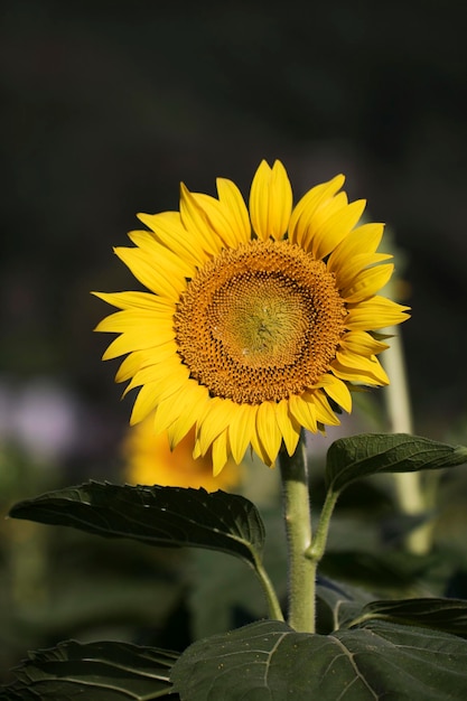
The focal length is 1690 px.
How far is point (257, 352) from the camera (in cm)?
94.6
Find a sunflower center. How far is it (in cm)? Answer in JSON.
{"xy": [260, 321], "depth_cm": 95.4}
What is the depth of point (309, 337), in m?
0.924
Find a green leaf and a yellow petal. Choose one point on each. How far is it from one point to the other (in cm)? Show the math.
Green leaf: pixel (153, 515), depth ≈ 88.4 cm
Yellow petal: pixel (270, 201), depth ≈ 92.8 cm
Gap in the image plane ≈ 17.9 cm
Depth gap = 92.8 − 88.4 = 4.4 cm
Total distance = √(gap in the image plane² + depth gap²) = √(17.9² + 4.4²) = 18.4 cm
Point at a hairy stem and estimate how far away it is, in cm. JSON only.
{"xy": [299, 540], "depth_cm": 89.4}
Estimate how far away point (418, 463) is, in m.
0.849
